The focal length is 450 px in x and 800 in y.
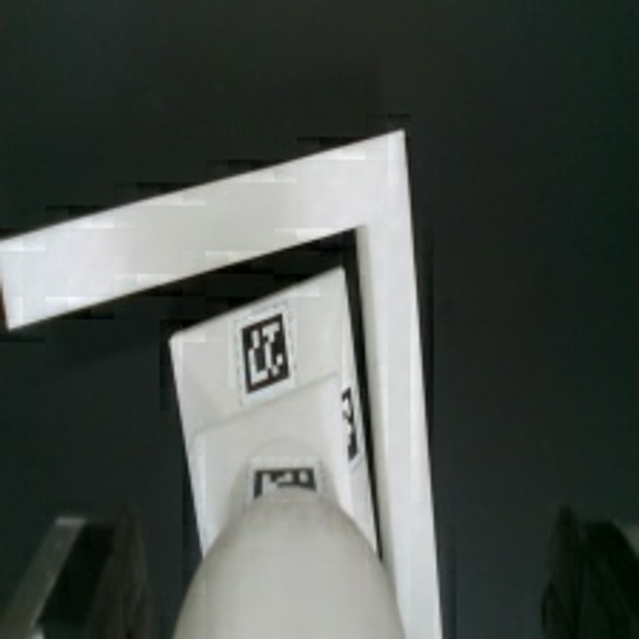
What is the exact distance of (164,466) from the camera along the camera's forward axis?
229mm

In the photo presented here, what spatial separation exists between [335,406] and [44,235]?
0.126m

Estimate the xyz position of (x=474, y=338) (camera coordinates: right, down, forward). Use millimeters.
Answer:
(82, 7, 246)

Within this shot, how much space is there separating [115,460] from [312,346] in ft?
0.342

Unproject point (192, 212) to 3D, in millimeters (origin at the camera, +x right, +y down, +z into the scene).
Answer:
(-56, -25, 193)

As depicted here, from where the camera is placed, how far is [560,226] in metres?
0.247

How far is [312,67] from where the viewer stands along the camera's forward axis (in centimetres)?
22.4

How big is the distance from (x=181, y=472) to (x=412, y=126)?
6.10 inches

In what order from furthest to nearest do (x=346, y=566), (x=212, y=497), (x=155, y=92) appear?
(x=155, y=92) → (x=212, y=497) → (x=346, y=566)

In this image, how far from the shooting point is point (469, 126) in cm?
23.6

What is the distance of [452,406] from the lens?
9.73 inches

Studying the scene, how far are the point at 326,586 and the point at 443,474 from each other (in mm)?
167

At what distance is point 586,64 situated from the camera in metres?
0.241

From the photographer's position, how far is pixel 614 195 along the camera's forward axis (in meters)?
0.250

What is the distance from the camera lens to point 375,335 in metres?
0.209

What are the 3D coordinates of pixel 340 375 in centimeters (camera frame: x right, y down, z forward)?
(0.8, 1.7, 22.1)

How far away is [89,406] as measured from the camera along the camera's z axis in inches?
8.75

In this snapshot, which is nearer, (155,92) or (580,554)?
(580,554)

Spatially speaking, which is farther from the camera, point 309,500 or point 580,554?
point 309,500

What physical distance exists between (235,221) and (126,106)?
0.066 m

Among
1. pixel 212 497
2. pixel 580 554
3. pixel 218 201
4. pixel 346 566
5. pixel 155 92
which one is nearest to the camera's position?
pixel 580 554

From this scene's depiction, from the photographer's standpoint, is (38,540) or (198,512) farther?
(38,540)

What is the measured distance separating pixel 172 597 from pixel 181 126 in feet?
0.443
